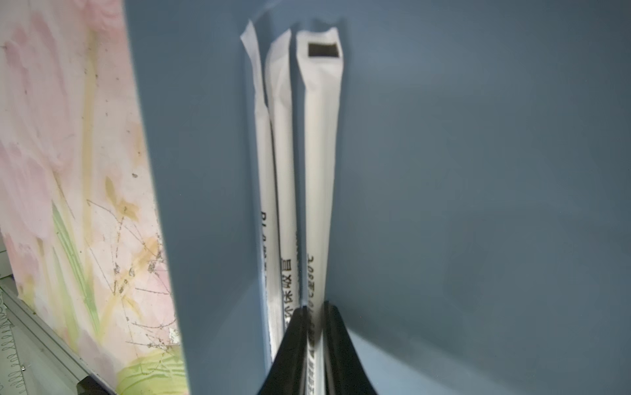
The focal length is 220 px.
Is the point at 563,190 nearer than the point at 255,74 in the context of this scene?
Yes

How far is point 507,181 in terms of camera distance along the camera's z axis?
67 mm

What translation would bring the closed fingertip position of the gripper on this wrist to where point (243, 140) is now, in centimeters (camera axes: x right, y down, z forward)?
(-3.0, -7.3, 0.1)

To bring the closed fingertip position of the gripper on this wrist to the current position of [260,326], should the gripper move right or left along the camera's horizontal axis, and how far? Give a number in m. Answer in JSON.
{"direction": "left", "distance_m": 0.029}

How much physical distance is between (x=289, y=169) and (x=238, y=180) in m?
0.024

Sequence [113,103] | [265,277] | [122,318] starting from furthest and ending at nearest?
1. [122,318]
2. [113,103]
3. [265,277]

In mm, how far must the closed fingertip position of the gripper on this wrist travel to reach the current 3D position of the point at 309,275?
18

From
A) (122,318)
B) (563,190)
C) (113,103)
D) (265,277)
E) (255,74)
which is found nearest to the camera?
(563,190)

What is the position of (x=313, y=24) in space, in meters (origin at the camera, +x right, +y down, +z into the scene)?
(0.001, -0.054, 0.075)

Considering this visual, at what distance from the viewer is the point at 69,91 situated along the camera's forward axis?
146 millimetres

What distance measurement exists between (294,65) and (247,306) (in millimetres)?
106

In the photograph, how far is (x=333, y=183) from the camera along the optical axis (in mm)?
88

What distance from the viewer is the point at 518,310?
74 millimetres

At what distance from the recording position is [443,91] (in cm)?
6.7

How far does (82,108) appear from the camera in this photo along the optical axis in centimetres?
14.4

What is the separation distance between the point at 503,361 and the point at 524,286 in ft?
0.095

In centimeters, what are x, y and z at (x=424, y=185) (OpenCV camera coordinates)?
(3.9, -0.3, 7.6)

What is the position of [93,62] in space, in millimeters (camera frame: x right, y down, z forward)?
(-130, -73, 131)

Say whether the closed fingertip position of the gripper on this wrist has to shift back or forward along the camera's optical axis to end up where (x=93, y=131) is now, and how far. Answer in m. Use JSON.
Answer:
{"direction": "forward", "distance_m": 0.050}

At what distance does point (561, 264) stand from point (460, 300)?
3.0 centimetres

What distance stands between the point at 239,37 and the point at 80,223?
203mm

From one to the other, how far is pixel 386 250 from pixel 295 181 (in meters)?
0.045

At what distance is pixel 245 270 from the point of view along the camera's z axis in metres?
0.110

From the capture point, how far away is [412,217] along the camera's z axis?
0.262 feet

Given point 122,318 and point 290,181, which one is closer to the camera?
point 290,181

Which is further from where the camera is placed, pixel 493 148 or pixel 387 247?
pixel 387 247

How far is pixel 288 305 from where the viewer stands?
107 mm
